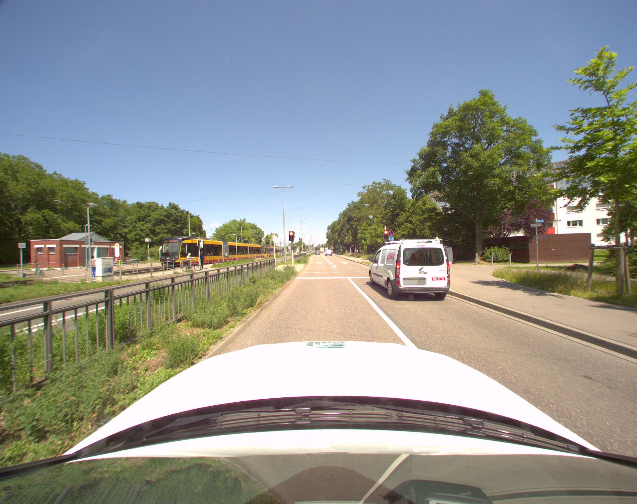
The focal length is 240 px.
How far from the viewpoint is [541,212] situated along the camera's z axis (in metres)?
29.8

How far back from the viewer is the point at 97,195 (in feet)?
247

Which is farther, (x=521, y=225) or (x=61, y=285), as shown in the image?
(x=521, y=225)

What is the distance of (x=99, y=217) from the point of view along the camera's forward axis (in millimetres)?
68975

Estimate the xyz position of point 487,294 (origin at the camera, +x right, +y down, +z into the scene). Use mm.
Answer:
(4925, 1292, 7131)

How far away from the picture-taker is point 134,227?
5707cm

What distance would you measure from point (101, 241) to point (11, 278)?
16.8 m

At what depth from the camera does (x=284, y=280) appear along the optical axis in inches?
421

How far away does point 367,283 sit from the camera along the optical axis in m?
11.1

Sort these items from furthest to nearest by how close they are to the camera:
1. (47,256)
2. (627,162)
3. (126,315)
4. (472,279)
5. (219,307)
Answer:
(47,256)
(472,279)
(627,162)
(219,307)
(126,315)

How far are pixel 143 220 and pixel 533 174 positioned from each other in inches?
2929

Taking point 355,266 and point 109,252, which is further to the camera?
point 109,252

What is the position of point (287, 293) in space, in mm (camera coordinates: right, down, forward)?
(-1298, 1521, 8621)

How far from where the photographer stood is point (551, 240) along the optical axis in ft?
61.2

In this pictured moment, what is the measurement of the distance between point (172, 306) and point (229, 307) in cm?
105

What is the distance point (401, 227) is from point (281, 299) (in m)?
41.8

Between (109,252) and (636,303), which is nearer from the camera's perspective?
(636,303)

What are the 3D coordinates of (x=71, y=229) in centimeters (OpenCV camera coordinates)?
(-5461, -455, 5167)

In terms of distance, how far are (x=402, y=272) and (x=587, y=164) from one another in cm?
521

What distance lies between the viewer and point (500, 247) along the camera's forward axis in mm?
19363

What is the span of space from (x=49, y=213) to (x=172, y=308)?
69384 mm

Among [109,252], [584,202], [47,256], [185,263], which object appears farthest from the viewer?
[109,252]

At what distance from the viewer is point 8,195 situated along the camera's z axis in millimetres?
44751
